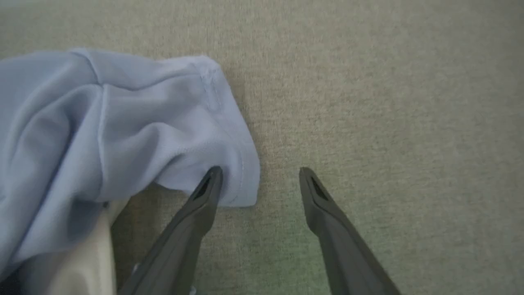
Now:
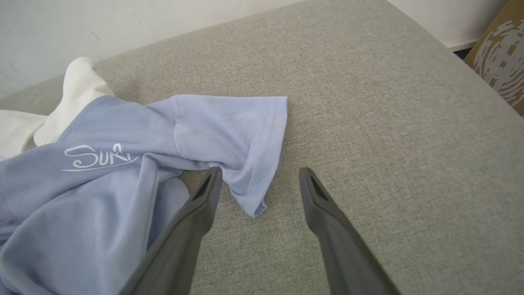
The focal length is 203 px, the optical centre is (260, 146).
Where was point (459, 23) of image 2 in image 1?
out of view
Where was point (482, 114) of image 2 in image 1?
out of view
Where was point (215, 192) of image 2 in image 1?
on the gripper
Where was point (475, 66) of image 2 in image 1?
out of view
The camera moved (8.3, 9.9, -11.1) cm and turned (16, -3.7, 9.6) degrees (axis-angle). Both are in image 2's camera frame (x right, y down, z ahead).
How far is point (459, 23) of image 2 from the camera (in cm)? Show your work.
Same point in image 1: out of view, so can't triangulate
Estimated depth ≈ 57.5 cm
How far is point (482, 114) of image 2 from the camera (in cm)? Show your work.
Same point in image 1: out of view, so can't triangulate
Estimated depth ≈ 18.8 cm
